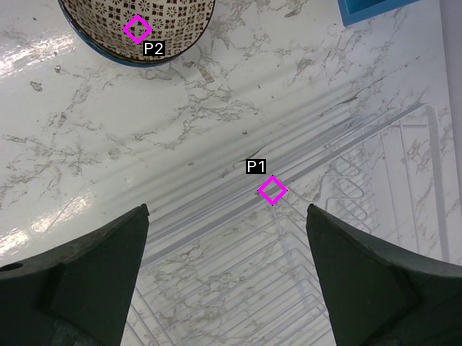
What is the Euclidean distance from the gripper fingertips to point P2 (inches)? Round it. 8 in
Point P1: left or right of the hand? Right
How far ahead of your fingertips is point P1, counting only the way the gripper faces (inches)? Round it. 6 in
